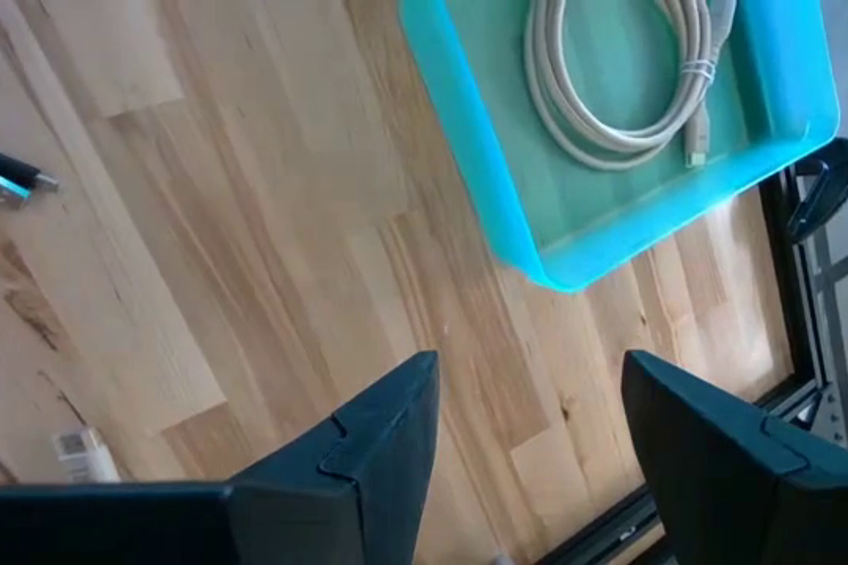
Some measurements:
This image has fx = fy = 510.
Input: With respect to the gripper, is the teal bin at [572, 218] located on the left or on the right?
Output: Right
Input: What advance is still needed to bring the fingertips level with the teal bin at [572, 218], in centimeters?
Output: Around 23.8cm
